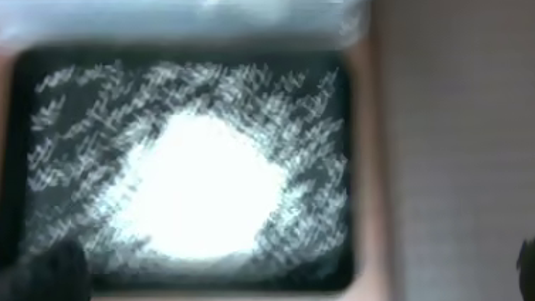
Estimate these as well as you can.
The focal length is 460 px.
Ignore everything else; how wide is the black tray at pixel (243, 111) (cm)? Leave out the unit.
19.4
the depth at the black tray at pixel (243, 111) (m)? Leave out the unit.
0.388
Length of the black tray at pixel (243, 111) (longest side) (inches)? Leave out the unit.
11.2
